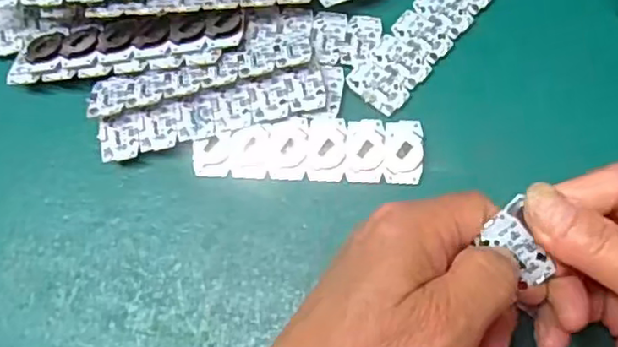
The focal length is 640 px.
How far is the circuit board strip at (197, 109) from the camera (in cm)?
30.3
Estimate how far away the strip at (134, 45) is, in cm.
31.8
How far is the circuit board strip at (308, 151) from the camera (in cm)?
29.7
